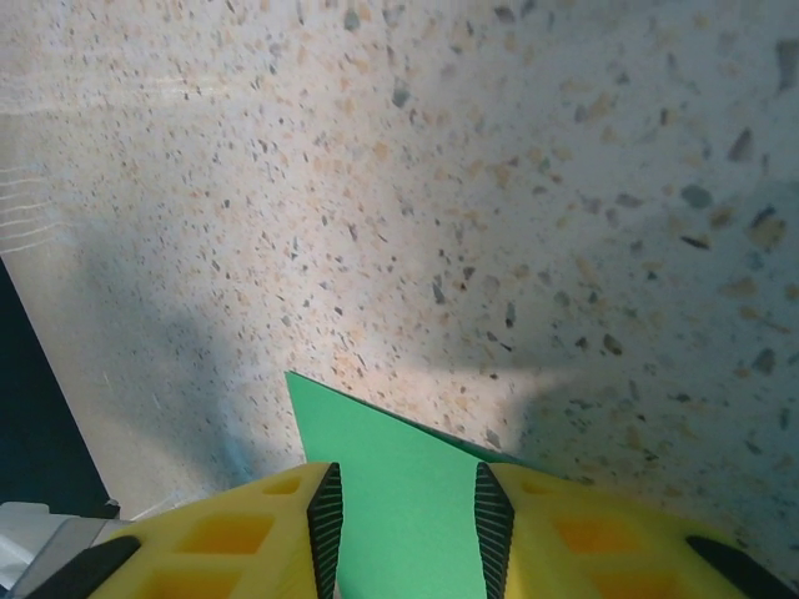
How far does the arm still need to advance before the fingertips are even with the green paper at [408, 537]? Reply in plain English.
Projected onto the approach axis, the distance from the fingertips to the green paper comes to 2.1 cm.
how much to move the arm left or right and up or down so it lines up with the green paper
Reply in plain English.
To face the green paper head-on, the hand should translate 0.1 cm to the right and 4.1 cm down.
